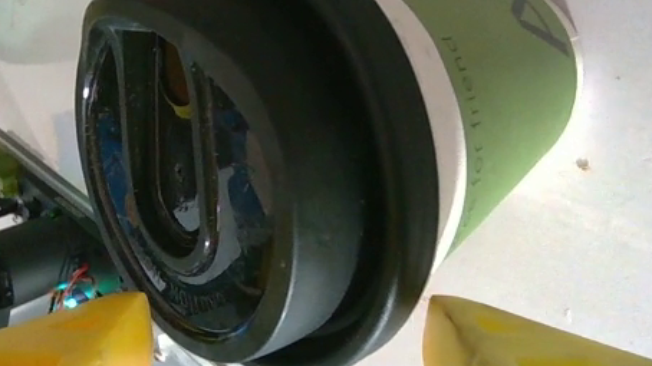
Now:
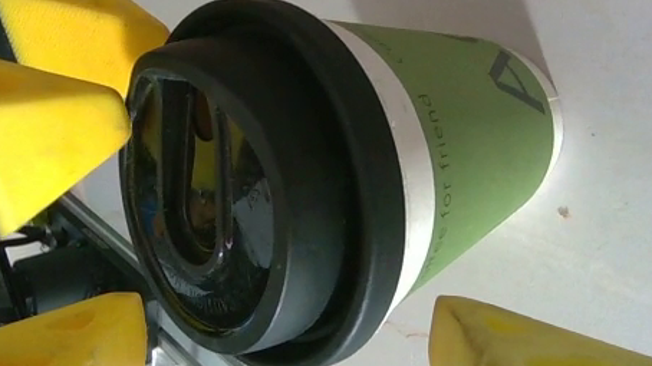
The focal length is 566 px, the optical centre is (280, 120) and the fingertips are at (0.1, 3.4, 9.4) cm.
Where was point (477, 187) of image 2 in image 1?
[507, 147]
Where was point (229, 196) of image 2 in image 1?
[214, 175]
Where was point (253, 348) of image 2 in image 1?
[253, 356]
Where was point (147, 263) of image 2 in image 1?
[120, 255]
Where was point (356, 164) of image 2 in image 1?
[378, 129]
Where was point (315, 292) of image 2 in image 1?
[328, 288]
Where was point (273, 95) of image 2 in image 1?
[267, 42]
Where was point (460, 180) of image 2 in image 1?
[491, 140]
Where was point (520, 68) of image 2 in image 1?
[539, 4]
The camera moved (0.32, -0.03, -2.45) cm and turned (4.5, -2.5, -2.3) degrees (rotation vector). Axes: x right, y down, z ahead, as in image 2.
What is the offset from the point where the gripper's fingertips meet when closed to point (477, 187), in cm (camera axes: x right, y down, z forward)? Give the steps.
Same point in image 1: (507, 147)
Lens distortion: small
With the camera's turn undone = (507, 147) rotated by (-4.5, 2.5, 2.3) degrees = (536, 203)
Disparity in x = 536 − 477 = 59 px
Pixels from centre = 536 − 280 = 256 px
Depth = (focal length × move right − pixels from centre × move ahead) ÷ disparity = (566 × 0.32 − 256 × (-2.45)) ÷ 59 = (181.12 − (-627.2)) ÷ 59 = 808.32 ÷ 59 = 13.7 cm
Right of the camera = (x − centre x) × depth ÷ focal length = (477 − 280) × 13.7 ÷ 566 = 4.8 cm
Down from the camera = (y − centre y) × depth ÷ focal length = (187 − 120) × 13.7 ÷ 566 = 1.6 cm
From the fingertips = (right, down, depth) − fingertips = (4.8, 1.6, 13.7) − (0.1, 3.4, 9.4) = (4.7, -1.8, 4.3) cm
Between the fingers? no
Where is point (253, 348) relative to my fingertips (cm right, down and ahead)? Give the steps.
Same point in image 1: (253, 356)
Lens distortion: small
With the camera's turn undone = (253, 356) rotated by (-4.5, 2.5, 2.3) degrees = (266, 409)
Disparity in y = 409 − 348 = 61 px
Pixels from centre = 409 − 120 = 289 px
Depth = (focal length × move down − pixels from centre × move ahead) ÷ disparity = (566 × (-0.03) − 289 × (-2.45)) ÷ 61 = (-16.98 − (-708.05)) ÷ 61 = 691.07 ÷ 61 = 11.3 cm
Right of the camera = (x − centre x) × depth ÷ focal length = (253 − 280) × 11.3 ÷ 566 = -0.5 cm
Down from the camera = (y − centre y) × depth ÷ focal length = (348 − 120) × 11.3 ÷ 566 = 4.6 cm
From the fingertips = (right, down, depth) − fingertips = (-0.5, 4.6, 11.3) − (0.1, 3.4, 9.4) = (-0.6, 1.2, 1.9) cm
Between the fingers? no
